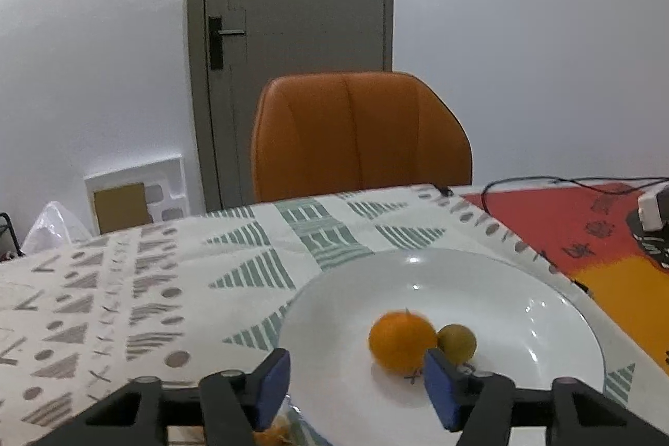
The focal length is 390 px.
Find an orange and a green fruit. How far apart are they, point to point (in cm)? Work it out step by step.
Orange: pixel (402, 340), depth ≈ 22.5 cm
Green fruit: pixel (457, 341), depth ≈ 23.0 cm
Difference in the image plane ≈ 3.6 cm
Depth difference = 23.0 − 22.5 = 0.5 cm
Straight-line distance = √(difference in the image plane² + depth difference²) = √(3.6² + 0.5²) = 3.6 cm
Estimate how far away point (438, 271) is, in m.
0.300
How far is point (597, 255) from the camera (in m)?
0.397
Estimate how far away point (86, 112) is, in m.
1.196
